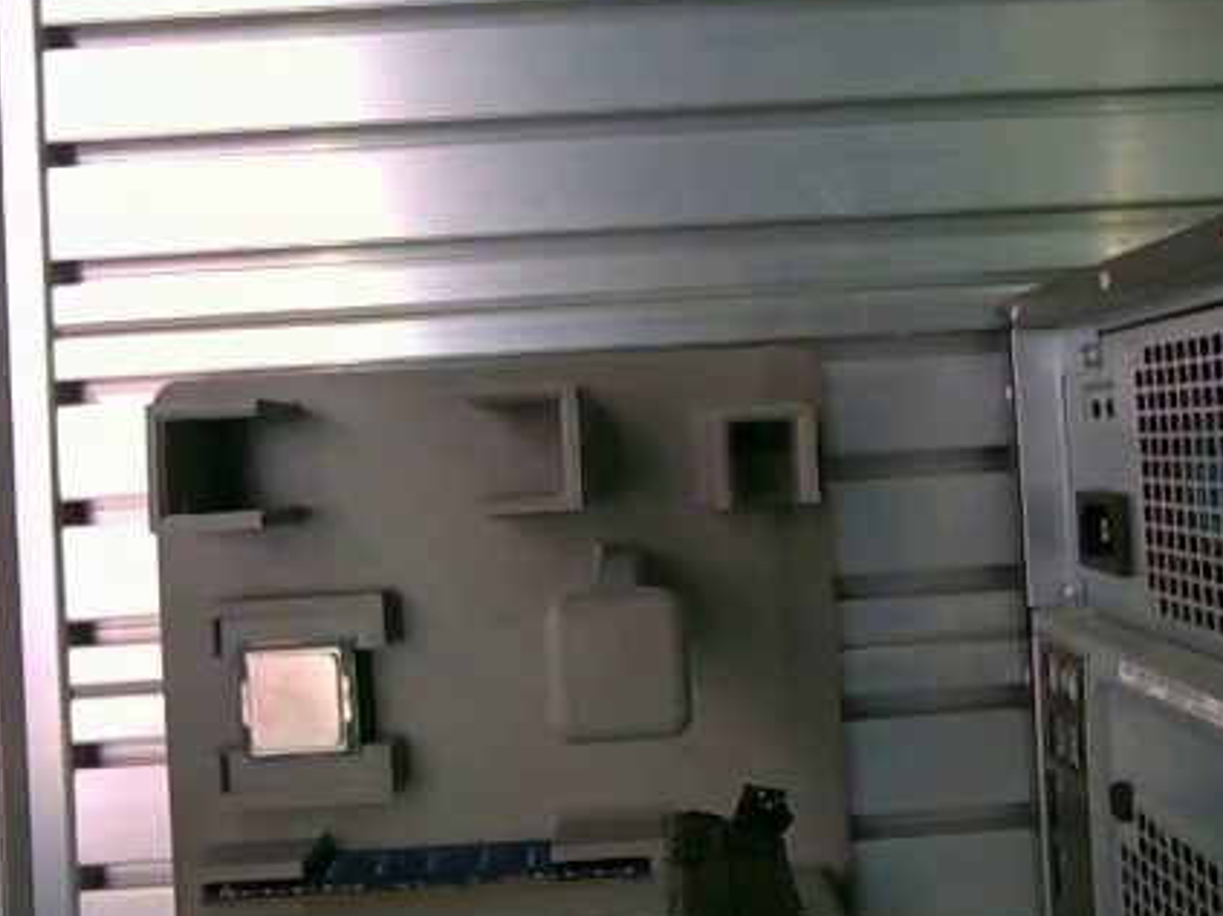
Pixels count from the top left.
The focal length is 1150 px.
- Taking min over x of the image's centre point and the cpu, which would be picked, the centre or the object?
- The object
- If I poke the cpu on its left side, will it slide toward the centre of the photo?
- Yes
